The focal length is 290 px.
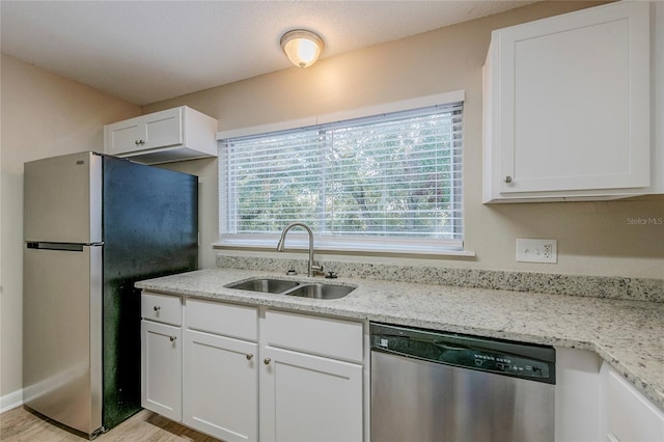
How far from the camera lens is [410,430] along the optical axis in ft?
3.48

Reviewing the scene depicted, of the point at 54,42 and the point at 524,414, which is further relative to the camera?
the point at 54,42

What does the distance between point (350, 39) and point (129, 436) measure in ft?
8.78

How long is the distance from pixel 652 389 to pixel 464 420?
534 mm

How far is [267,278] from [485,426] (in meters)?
1.38

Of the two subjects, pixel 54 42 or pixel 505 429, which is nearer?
pixel 505 429

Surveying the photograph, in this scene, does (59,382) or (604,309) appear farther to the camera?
(59,382)

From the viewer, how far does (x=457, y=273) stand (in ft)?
5.24

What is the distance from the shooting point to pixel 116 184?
1.68 meters

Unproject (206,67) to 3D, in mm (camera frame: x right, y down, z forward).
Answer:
(-912, -1117, 2080)

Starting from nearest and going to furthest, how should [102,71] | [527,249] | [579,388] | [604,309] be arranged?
[579,388]
[604,309]
[527,249]
[102,71]

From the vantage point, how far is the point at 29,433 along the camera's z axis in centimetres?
166

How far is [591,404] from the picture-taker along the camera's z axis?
0.89 metres

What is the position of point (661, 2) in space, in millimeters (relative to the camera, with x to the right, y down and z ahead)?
(1198, -795, 1037)

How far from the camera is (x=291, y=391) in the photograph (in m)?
1.31

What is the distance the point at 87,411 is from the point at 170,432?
46 cm

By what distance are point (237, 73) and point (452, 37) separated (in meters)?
1.51

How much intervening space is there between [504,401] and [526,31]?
1.44 m

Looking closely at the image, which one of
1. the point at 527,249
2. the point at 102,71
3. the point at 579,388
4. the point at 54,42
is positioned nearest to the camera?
the point at 579,388

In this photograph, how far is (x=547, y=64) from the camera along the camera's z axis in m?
1.18

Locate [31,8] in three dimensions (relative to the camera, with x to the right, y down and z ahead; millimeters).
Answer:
(-1574, -1112, 1494)

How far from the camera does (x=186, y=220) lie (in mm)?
2215

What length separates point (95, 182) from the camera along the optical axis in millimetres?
1571
